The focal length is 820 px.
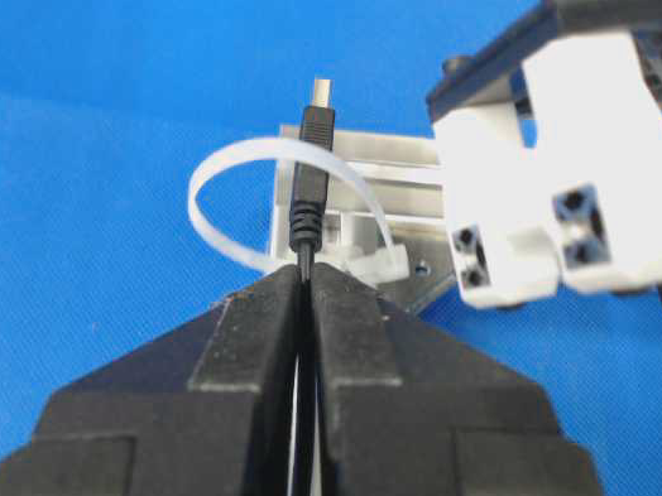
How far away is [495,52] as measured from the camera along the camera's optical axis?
0.11m

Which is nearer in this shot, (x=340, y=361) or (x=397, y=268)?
(x=340, y=361)

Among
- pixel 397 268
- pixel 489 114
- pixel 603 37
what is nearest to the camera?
pixel 603 37

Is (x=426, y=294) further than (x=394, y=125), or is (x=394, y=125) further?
(x=394, y=125)

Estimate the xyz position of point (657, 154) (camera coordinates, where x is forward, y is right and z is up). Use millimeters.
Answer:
(95, 37, 11)

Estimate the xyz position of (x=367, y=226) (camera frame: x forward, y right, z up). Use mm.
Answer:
(221, 10, 6)

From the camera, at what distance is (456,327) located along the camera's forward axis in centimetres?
24.2

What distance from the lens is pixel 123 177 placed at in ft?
0.82

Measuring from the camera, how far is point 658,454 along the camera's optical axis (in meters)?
0.23

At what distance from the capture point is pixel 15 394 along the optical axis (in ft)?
0.70

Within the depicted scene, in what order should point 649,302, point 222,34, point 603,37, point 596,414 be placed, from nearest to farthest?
1. point 603,37
2. point 596,414
3. point 649,302
4. point 222,34

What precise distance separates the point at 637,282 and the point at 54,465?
66 millimetres

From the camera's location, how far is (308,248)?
15.2 centimetres

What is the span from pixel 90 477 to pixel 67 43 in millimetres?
229

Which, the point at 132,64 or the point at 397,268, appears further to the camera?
the point at 132,64

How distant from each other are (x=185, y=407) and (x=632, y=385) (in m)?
0.19

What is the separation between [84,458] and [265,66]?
22.1 centimetres

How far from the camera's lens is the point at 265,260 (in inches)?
7.89

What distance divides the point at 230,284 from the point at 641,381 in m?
0.12

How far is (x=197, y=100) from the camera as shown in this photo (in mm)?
271

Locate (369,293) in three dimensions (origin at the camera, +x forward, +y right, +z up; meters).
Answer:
(0.134, 0.006, -0.007)

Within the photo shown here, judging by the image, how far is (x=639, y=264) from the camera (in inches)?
3.69

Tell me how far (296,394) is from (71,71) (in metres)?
0.18
